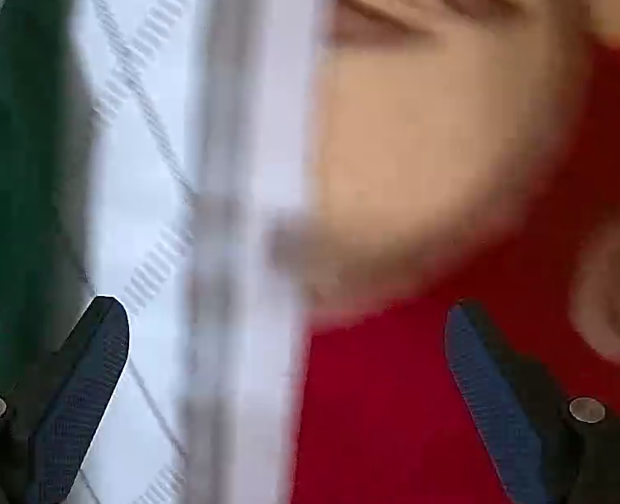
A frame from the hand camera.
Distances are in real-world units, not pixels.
**Quick check: how far is the spot at pixel (500, 400) from the spot at pixel (40, 156)?**
roughly 16.6 cm

**what's the real distance the spot at pixel (51, 438) to the spot at pixel (31, 399)**
roughly 0.8 cm

**What's the camera depth reading for the spot at pixel (51, 438)?**
roughly 7.2 cm

**Say the depth of the spot at pixel (31, 399).**
roughly 7.5 cm

**The spot at pixel (14, 44) from the spot at pixel (50, 461), distance?**
roughly 15.9 cm

**closer one? the spot at pixel (607, 465) / the spot at pixel (14, 44)**
the spot at pixel (607, 465)

